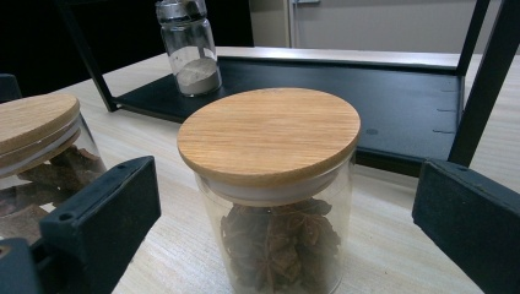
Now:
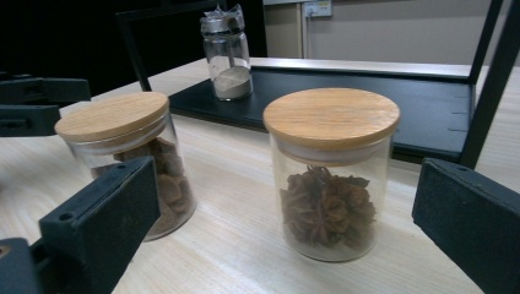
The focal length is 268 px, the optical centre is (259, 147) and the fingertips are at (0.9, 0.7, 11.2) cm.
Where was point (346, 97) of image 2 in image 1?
[296, 102]
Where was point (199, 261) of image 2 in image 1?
out of view
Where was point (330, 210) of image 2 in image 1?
[276, 252]
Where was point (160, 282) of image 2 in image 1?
out of view
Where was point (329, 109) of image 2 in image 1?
[267, 121]
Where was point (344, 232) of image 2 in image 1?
[295, 277]
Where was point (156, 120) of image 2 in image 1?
[56, 131]
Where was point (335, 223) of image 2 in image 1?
[281, 271]
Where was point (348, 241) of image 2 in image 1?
[306, 284]
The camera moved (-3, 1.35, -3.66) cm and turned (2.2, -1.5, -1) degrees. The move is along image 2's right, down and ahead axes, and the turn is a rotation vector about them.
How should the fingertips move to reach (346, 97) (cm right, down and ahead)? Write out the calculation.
In image 1: (296, 102)
Lens distortion: small
Corrected for the turn = (296, 102) rotated by (-2.2, 1.5, 1) degrees = (304, 113)
Parallax in x = 304 - 346 = -42 px
Pixels from centre = 304 - 259 = 45 px
Depth = (focal length * move right - pixels from centre * move ahead) / parallax = (268 * (-3) - 45 * (-3.66)) / (-42) = (-804 - (-164.7)) / (-42) = -639.3 / (-42) = 15.2 cm
Right of the camera = (x - centre x) * depth / focal length = (346 - 259) * 15.2 / 268 = 4.9 cm
Down from the camera = (y - centre y) * depth / focal length = (97 - 147) * 15.2 / 268 = -2.8 cm
Offset = (right, down, depth) - fingertips = (4.9, -2.8, 15.2) - (0.9, 0.7, 11.2) = (4.0, -3.5, 4.0) cm
If I closed now, would that point be between the fingertips? no
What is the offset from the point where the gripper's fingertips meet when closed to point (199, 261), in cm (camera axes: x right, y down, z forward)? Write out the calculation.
In image 1: out of view, so can't triangulate
Depth by eye ~ 16.7 cm
Right of the camera = (x - centre x) * depth / focal length = (199 - 259) * 16.7 / 268 = -3.7 cm
Down from the camera = (y - centre y) * depth / focal length = (261 - 147) * 16.7 / 268 = 7.1 cm
Offset = (right, down, depth) - fingertips = (-3.7, 7.1, 16.7) - (0.9, 0.7, 11.2) = (-4.6, 6.4, 5.5) cm
If I closed now, would that point be between the fingertips? no
